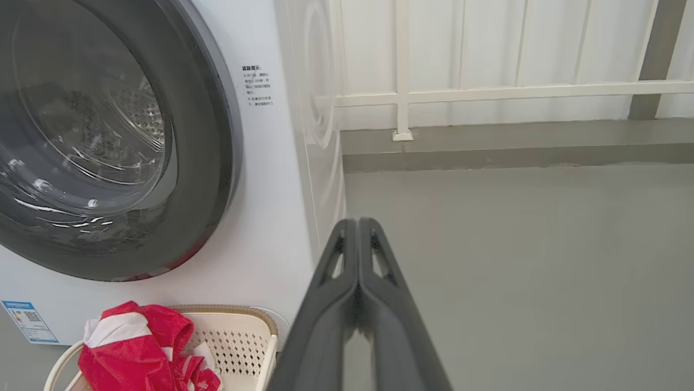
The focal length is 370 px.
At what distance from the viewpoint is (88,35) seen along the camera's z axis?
44.5 cm

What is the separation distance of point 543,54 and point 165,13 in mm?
1379

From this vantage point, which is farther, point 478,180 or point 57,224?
point 478,180

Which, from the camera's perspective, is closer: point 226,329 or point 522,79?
point 226,329

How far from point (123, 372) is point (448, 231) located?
78.9cm

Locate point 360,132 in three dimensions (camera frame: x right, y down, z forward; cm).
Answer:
(5.3, -25.9, 154.3)

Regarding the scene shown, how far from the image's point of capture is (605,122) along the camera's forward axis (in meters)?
1.450

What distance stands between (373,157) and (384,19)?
503 millimetres

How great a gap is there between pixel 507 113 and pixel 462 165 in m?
0.357

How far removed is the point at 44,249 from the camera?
1.792 feet

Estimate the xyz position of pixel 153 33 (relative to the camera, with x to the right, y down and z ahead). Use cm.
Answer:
(-20.7, -17.2, 39.1)

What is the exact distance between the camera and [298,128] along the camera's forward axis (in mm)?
495

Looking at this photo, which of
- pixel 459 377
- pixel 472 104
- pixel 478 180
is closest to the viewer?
pixel 459 377

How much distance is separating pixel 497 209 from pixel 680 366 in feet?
1.847

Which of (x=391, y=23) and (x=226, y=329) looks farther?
(x=391, y=23)

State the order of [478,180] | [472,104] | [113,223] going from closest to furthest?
[113,223] < [478,180] < [472,104]

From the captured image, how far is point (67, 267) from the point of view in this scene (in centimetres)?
55.7

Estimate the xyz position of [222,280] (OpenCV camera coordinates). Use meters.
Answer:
(-0.201, 0.136, 0.592)

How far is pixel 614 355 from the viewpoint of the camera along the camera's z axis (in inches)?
24.99

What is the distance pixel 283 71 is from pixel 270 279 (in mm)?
318

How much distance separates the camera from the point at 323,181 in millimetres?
666

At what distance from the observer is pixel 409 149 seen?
135.9 centimetres

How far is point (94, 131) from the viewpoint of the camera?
533mm
